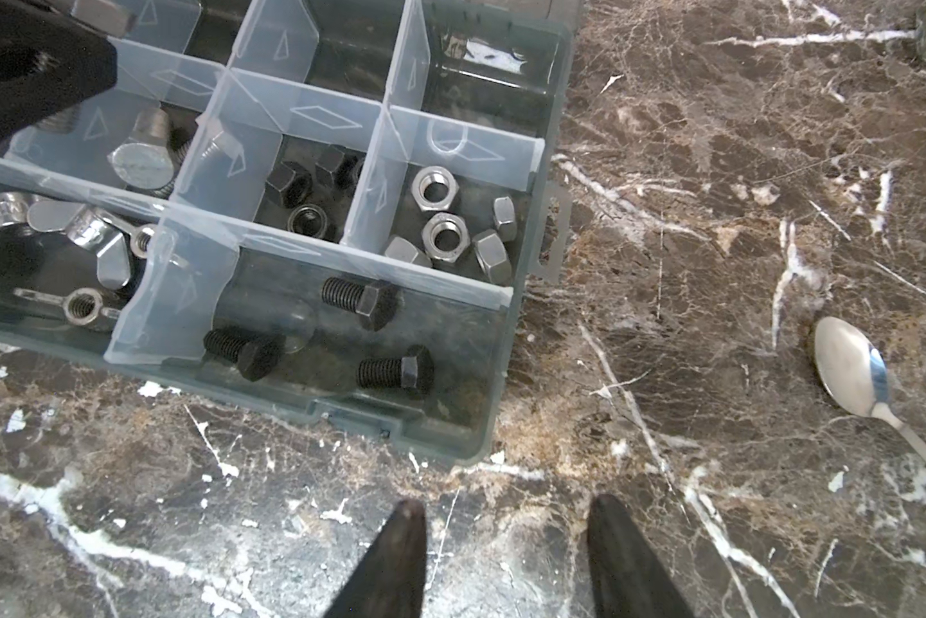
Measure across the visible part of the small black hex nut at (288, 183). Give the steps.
Actual size: about 2.3 cm
Edge pixels: (271, 201), (304, 168)
Size in the image = sqrt((304 - 271)^2 + (201 - 168)^2) = 47 px
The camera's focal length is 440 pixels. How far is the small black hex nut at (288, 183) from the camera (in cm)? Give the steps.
Depth = focal length * actual size / size in the image = 440 * 2.3 / 47 = 21.5 cm
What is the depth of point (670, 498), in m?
0.217
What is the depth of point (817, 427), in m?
0.227
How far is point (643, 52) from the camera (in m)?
0.270
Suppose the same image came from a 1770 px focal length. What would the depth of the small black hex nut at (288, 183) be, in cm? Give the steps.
Depth = focal length * actual size / size in the image = 1770 * 2.3 / 47 = 86.6 cm
